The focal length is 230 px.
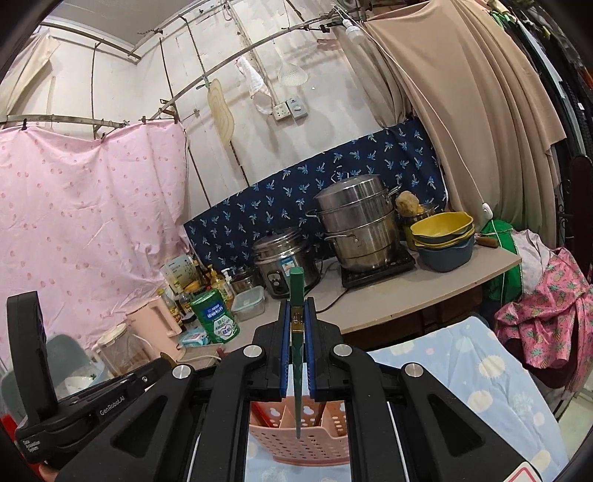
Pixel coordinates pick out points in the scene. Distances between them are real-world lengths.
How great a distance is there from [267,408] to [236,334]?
531 millimetres

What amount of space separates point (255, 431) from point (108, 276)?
33.36 inches

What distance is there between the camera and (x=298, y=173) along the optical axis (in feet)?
3.57

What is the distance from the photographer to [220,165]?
1252mm

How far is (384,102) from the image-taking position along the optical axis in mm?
938

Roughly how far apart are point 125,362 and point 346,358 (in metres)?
0.96

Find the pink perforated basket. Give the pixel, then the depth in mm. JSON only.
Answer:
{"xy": [296, 445], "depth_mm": 249}

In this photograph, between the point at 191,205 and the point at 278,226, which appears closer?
the point at 278,226

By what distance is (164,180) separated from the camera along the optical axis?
3.613 ft

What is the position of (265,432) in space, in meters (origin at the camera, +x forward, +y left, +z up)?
(0.250, 0.047, -0.262)

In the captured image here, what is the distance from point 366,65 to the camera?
2.804ft

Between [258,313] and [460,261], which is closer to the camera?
[460,261]

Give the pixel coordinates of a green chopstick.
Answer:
[296, 333]

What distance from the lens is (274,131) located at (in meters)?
1.16

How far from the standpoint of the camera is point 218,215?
122.6 centimetres

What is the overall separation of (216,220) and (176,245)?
0.28 meters

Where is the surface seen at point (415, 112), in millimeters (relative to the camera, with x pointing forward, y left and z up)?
(896, -591, 686)

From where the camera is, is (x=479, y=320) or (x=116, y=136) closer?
(x=479, y=320)

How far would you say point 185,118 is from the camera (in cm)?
118.2
